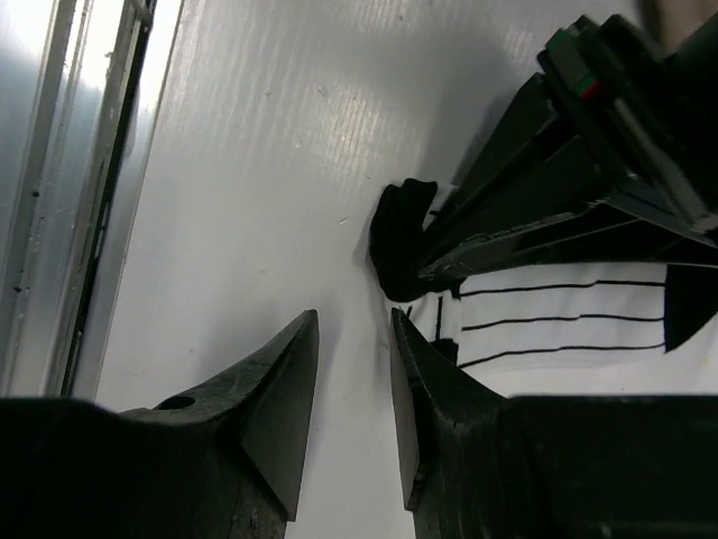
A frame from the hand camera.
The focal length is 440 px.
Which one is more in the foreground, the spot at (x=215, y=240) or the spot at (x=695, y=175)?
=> spot at (x=695, y=175)
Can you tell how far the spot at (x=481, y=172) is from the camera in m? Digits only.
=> 0.157
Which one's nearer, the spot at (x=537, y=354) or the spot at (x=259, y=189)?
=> spot at (x=259, y=189)
